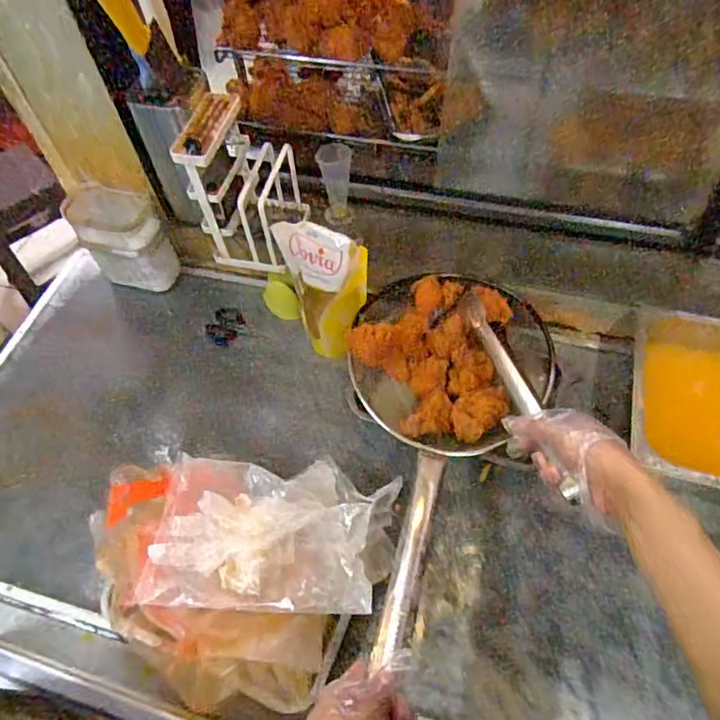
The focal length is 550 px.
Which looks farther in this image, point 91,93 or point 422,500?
point 91,93

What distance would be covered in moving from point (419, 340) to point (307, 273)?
7.81 inches

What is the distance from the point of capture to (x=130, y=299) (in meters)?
0.977

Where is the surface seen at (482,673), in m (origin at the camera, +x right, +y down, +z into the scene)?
(0.148, 0.378, 0.659)

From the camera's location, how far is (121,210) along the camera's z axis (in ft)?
3.020

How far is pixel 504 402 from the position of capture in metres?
0.755

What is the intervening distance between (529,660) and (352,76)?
3.140 ft

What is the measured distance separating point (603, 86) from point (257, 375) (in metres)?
0.719

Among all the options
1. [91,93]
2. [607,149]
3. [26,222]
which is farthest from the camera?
[26,222]

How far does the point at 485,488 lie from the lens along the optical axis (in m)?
0.770

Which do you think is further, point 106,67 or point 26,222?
point 26,222

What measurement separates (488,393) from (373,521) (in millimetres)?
244

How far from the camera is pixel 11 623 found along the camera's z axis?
2.321 feet

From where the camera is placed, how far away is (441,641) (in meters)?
0.675

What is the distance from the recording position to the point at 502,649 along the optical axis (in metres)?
0.671

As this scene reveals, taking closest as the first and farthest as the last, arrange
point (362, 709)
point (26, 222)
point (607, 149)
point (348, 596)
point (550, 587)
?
point (362, 709)
point (348, 596)
point (550, 587)
point (607, 149)
point (26, 222)

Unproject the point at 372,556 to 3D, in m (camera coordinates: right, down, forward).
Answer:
(0.015, 0.239, 0.666)

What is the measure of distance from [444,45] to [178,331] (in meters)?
0.680

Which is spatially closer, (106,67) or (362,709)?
(362,709)

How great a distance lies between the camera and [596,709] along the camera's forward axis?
62.7cm

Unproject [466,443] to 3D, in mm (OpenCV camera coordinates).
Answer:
(146, 114, 746)

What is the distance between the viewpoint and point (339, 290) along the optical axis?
77.8cm

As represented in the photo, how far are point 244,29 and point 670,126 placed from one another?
2.349 ft
